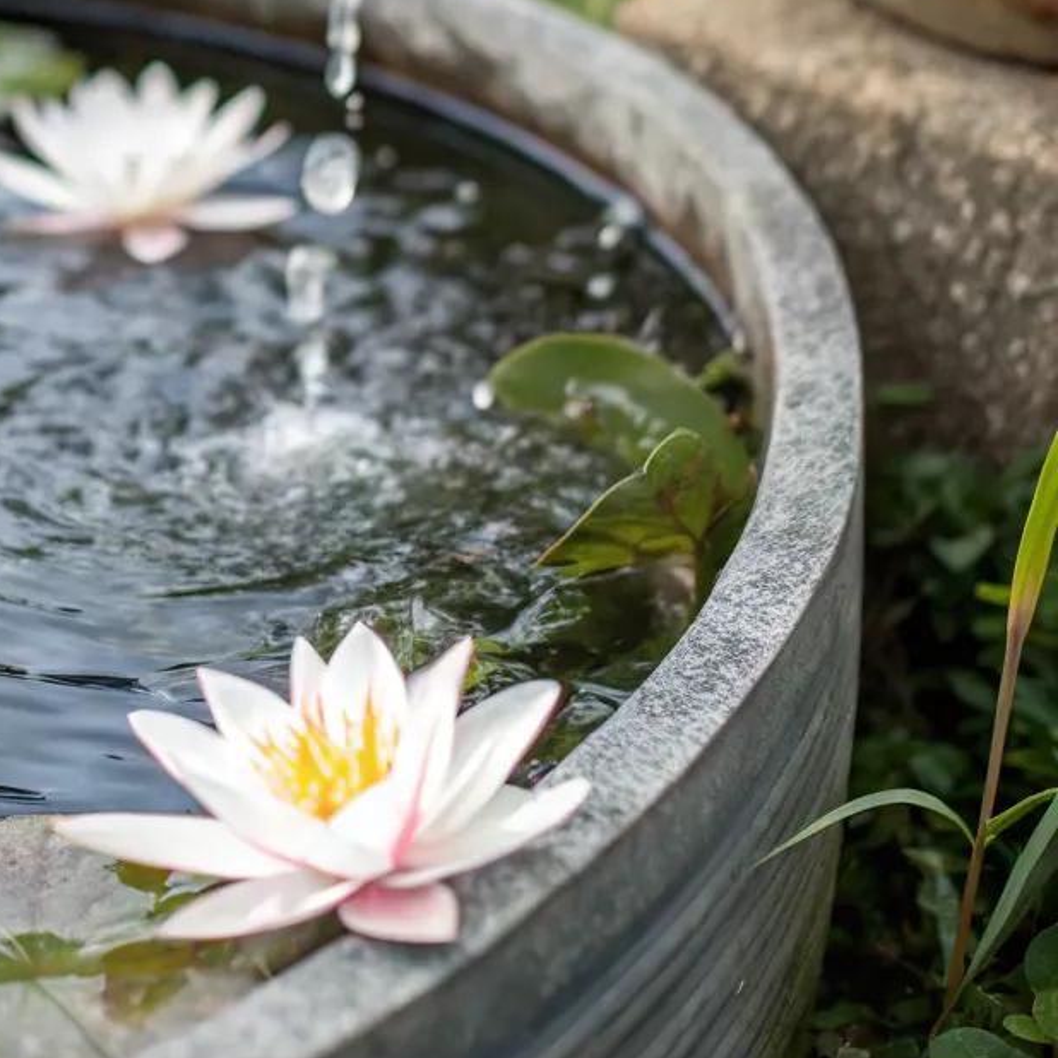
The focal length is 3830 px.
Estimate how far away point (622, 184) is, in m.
1.199
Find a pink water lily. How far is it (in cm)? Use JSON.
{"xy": [339, 791], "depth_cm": 85.3}
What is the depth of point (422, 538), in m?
1.026
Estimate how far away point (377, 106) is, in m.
1.280
